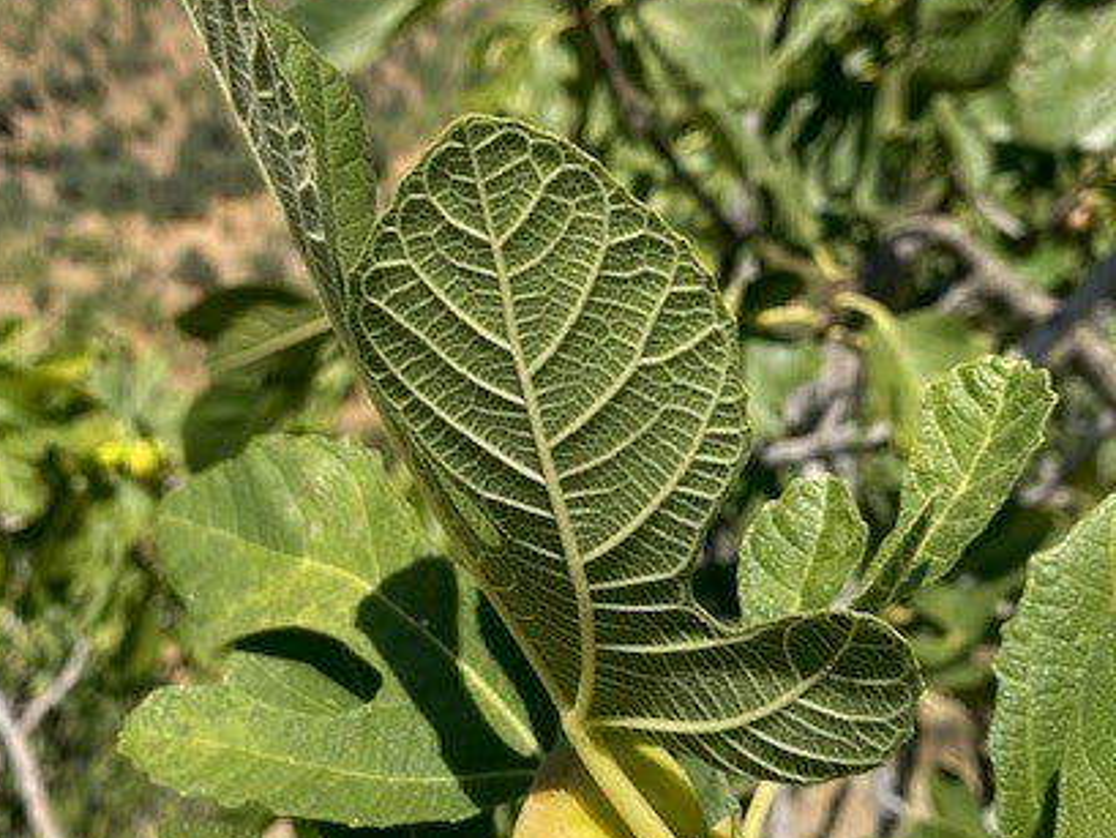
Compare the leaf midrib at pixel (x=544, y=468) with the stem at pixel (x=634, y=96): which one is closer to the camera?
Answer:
The leaf midrib
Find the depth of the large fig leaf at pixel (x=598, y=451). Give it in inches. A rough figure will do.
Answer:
~11 inches
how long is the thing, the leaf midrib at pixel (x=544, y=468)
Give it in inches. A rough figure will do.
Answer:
~3 inches
